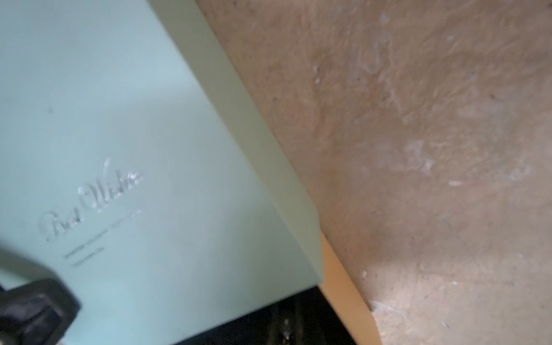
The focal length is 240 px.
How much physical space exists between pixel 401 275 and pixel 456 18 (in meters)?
0.090

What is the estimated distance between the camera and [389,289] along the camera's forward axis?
10.6 cm

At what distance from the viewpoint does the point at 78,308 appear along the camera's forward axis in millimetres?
79

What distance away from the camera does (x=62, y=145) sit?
0.063 meters

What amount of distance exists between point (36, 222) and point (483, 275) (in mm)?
158

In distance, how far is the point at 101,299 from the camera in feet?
0.253

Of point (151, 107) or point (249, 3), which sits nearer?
point (151, 107)

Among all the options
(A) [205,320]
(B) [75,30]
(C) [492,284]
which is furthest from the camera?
(C) [492,284]

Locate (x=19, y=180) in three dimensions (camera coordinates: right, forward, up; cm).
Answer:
(-6.9, 6.8, -0.2)

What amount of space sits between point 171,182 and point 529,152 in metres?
0.115

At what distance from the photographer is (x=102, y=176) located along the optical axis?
64 millimetres

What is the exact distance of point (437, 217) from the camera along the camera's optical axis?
9.2 centimetres

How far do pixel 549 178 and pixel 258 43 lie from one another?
11.0 centimetres

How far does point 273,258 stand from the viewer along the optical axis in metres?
0.064

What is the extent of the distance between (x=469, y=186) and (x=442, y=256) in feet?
0.095

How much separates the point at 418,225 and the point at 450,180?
2.0 centimetres

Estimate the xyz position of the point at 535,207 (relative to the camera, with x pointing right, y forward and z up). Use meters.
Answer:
(0.095, 0.086, -0.012)

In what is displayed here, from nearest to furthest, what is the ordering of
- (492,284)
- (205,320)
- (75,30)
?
1. (75,30)
2. (205,320)
3. (492,284)

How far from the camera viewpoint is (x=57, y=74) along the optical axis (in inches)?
2.26

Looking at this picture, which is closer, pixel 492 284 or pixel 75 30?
pixel 75 30

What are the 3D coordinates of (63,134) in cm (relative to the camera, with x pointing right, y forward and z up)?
(-5.3, 6.2, 0.9)

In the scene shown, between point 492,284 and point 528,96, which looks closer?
point 528,96

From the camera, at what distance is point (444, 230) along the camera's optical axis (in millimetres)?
93
